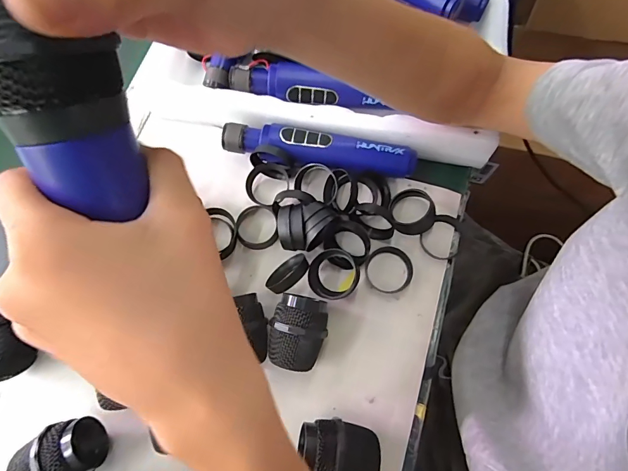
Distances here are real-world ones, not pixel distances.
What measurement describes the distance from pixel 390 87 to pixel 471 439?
28.9 centimetres

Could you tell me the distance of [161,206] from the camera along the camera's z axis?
0.156 m

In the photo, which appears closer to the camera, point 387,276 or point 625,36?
point 387,276

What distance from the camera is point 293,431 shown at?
0.317 metres

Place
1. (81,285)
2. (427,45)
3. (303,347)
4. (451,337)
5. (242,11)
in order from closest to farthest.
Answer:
(81,285) < (242,11) < (427,45) < (303,347) < (451,337)

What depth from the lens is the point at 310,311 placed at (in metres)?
0.312

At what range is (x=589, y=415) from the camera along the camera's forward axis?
0.988 feet

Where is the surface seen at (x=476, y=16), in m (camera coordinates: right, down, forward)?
(0.178, -0.240, 0.419)

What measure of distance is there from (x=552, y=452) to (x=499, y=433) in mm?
39

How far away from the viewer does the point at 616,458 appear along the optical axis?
0.273 meters

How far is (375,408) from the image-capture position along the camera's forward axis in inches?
12.89

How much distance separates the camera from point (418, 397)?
333 millimetres

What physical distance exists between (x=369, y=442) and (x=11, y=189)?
284 millimetres

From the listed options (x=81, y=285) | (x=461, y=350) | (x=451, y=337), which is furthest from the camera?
(x=451, y=337)

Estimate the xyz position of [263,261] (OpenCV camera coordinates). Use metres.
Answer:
(-0.049, 0.025, 0.371)

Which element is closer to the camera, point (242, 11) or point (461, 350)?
point (242, 11)

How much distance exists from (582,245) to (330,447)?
0.243 meters

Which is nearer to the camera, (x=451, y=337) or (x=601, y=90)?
(x=601, y=90)

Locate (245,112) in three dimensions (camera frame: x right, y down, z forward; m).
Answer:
(-0.068, -0.123, 0.383)

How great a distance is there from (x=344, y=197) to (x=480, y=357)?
22.8cm

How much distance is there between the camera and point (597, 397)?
299 millimetres

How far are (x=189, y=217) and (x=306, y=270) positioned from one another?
19.2cm

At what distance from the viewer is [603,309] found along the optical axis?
29.1cm
